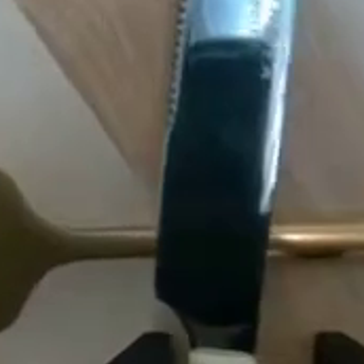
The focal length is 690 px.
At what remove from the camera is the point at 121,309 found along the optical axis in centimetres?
9.9

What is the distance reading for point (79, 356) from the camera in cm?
10.0

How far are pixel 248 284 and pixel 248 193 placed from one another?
12 mm

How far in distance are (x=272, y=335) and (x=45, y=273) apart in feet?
0.111

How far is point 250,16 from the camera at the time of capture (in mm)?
91

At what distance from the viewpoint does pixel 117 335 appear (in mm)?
99

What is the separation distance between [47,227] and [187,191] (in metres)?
0.021

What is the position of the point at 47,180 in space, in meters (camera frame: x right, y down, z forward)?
(-0.019, 0.000, 0.097)

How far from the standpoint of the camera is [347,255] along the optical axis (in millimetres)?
97

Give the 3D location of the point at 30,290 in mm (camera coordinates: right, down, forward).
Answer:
(-22, 16, 97)

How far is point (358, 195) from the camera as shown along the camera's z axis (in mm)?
96

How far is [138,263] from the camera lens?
0.322 ft

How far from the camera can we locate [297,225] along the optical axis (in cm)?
9.7

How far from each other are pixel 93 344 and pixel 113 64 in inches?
1.57

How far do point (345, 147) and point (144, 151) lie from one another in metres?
0.028

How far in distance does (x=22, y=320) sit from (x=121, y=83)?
3.7cm

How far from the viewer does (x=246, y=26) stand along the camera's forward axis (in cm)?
9.1

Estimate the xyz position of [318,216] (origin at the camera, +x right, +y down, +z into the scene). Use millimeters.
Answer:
(19, 5, 97)
